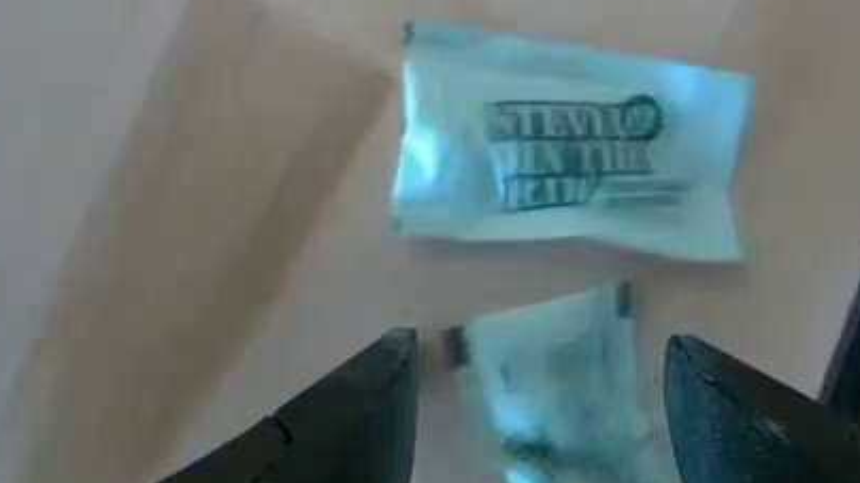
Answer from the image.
Looking at the flat printed white-green sachet at (573, 147), how wide is it in metres? Format: JSON
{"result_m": 0.032}
Give me the range from the camera to the flat printed white-green sachet at (573, 147). In metres, please. Format: JSON
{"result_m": 0.114}
